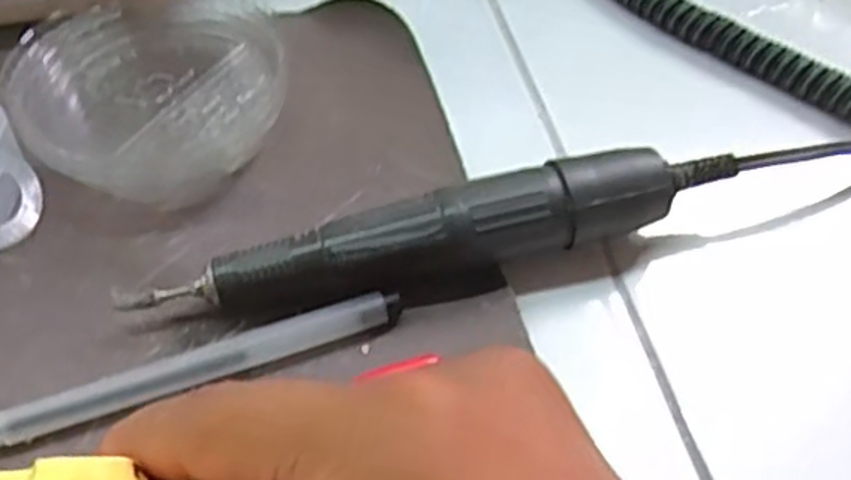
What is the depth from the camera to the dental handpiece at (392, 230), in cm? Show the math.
Edge pixels: (124, 308), (721, 160)
True size across the view: about 19.0 cm
Apparent size = sqrt((721 - 124)^2 + (308 - 160)^2) = 615 px
Focal length: about 870 px
Distance from the camera = focal length * true size / apparent size = 870 * 19.0 / 615 = 26.9 cm
